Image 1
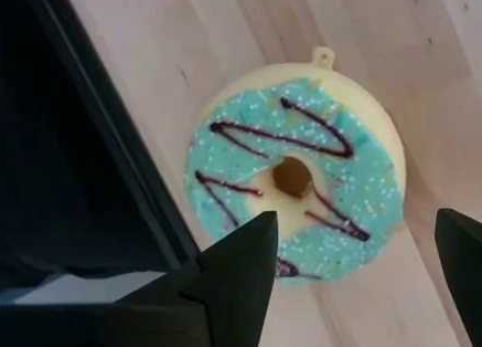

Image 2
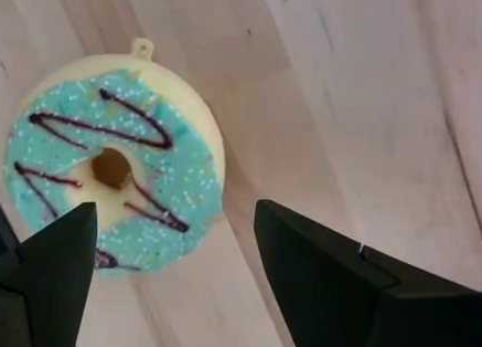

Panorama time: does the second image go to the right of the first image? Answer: yes
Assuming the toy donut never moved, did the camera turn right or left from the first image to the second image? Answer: right
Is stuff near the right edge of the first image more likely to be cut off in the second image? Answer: no
